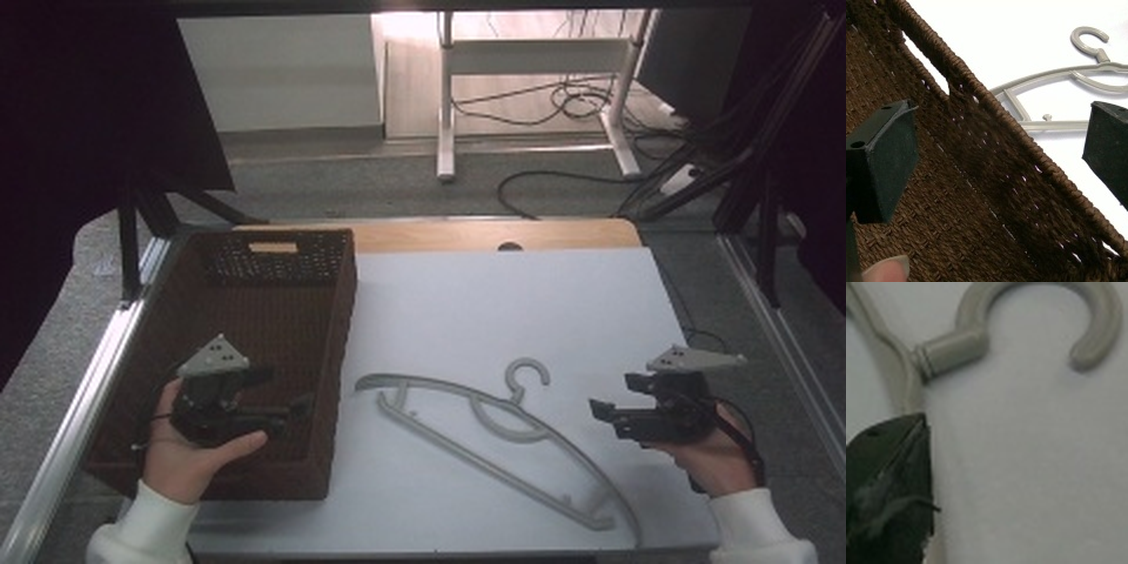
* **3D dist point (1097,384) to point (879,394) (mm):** 84
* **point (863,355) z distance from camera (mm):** 241
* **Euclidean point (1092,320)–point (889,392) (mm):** 83
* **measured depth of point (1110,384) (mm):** 208
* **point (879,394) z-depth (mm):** 230
